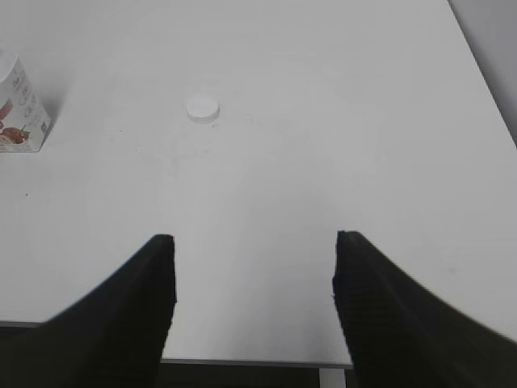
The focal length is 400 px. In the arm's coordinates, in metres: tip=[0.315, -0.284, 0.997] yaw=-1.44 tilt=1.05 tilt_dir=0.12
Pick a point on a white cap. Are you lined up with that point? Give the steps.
White cap: at (202, 107)
Spot straight below the gripper: (245, 384)
Error right in the image ≈ -0.054 m
Error up in the image ≈ 0.296 m
Image right, in the arm's axes = (cos(yaw), sin(yaw)) = (cos(-1.44), sin(-1.44)) = (0.130, -0.991)
Image up, in the arm's axes = (-sin(yaw), cos(yaw)) = (0.991, 0.130)
Move = error right · image right + error up · image up = -0.054 · (0.130, -0.991) + 0.296 · (0.991, 0.130) = (0.286, 0.092) m
Goal = tip + move = (0.315, -0.284) + (0.286, 0.092) = (0.601, -0.192) m
Length of the move = √(0.286² + 0.092²) = 0.300 m
Lined up (within 0.02 m)? 0.300 ≥ 0.02, so no
